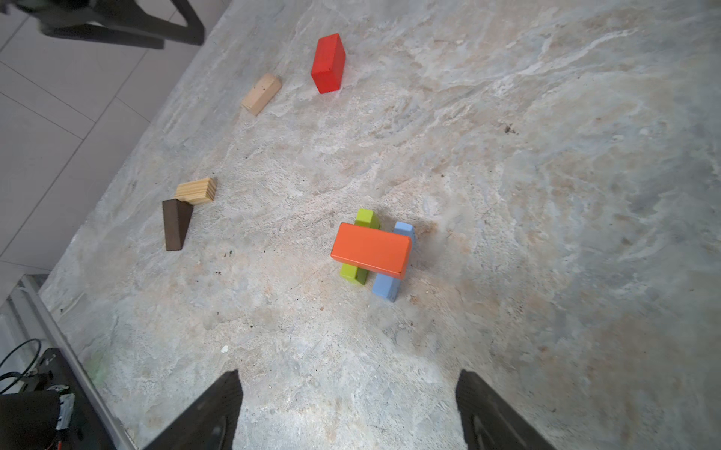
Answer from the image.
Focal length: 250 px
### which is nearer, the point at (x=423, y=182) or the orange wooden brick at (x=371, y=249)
The orange wooden brick at (x=371, y=249) sits closer.

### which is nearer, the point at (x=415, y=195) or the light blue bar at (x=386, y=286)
The light blue bar at (x=386, y=286) sits closer.

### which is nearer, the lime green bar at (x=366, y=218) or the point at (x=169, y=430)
The point at (x=169, y=430) sits closer.

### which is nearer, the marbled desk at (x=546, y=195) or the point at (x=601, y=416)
The point at (x=601, y=416) sits closer.

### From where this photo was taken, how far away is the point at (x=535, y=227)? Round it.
I'd estimate 20 centimeters.

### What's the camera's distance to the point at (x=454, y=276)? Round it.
About 21 centimeters.

